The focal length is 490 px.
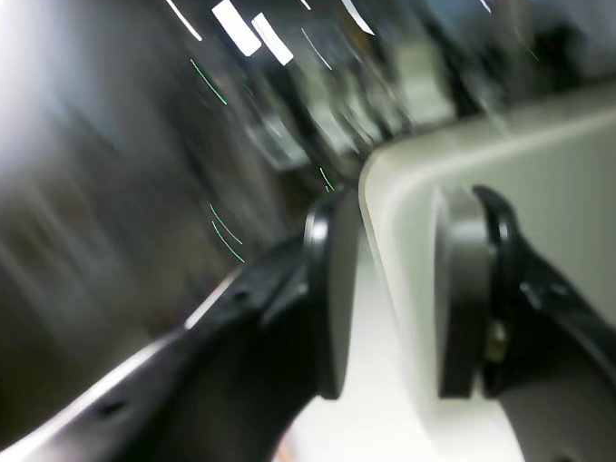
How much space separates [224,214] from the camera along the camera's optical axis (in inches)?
116.23

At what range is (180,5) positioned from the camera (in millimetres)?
2715

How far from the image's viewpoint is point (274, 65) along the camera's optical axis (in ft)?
8.990

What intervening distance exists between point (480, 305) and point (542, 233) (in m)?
0.516

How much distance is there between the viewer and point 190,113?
2.849 m

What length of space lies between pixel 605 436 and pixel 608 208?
0.566 metres

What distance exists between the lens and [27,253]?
2780mm

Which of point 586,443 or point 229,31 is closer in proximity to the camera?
point 586,443

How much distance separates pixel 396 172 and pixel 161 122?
2.526 m

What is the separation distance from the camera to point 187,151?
9.508 ft

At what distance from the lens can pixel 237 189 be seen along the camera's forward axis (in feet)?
9.561

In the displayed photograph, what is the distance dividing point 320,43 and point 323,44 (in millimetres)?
17

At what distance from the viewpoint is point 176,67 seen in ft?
9.189

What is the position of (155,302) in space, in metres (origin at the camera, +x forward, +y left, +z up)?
(3.094, 0.853, -0.422)

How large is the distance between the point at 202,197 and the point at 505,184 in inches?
100.21

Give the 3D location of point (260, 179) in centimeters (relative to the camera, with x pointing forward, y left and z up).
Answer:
(288.5, 24.1, 28.6)

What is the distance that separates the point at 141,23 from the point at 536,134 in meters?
2.643

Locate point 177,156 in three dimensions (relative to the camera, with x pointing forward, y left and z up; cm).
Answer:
(290.3, 68.0, 40.0)

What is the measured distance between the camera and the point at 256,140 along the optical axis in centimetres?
283.7
